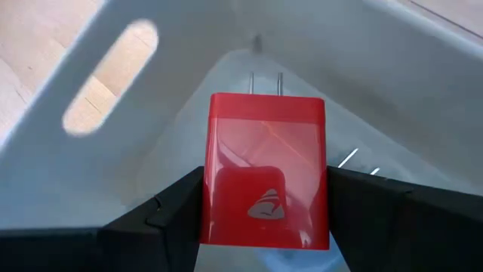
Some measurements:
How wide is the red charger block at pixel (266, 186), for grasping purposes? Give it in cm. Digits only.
4.2

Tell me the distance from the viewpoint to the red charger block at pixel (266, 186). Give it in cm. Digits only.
8.4

